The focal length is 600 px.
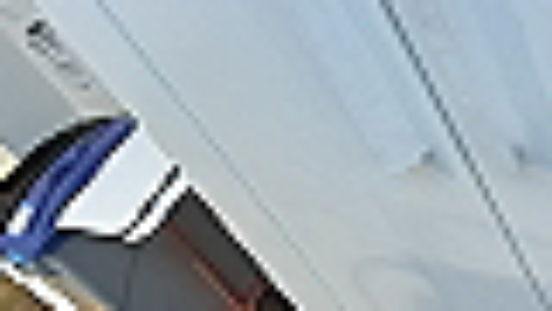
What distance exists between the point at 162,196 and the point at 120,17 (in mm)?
691

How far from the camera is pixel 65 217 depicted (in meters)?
1.386

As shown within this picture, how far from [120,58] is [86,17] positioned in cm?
4.8

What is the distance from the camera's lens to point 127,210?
3.996ft

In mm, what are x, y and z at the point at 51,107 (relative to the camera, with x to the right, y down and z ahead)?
(-719, -152, 1955)

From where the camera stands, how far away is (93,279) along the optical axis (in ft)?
4.845

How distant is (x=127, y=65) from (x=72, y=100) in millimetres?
1487

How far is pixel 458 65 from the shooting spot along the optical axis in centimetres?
35.9

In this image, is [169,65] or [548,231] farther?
[169,65]

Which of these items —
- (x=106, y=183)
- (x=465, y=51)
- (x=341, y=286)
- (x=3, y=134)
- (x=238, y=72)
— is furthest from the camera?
(x=3, y=134)

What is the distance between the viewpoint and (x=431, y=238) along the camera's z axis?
0.507 m

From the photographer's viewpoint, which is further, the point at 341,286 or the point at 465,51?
the point at 341,286

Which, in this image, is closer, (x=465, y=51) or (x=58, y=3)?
(x=465, y=51)

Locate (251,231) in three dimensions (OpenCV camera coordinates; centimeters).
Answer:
(-2.9, 9.1, 71.6)

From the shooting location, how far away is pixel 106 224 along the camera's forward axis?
1218mm

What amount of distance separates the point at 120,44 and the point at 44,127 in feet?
4.860

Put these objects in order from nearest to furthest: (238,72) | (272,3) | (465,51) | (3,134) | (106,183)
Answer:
(465,51) < (272,3) < (238,72) < (106,183) < (3,134)

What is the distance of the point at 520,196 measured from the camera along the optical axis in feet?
1.337

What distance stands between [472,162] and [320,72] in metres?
0.122

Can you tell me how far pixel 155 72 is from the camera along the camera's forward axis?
0.583m

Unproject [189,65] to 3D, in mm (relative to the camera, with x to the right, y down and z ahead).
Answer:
(-76, -78, 539)

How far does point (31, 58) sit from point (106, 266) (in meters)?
0.782

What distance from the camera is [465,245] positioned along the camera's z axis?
0.486 meters
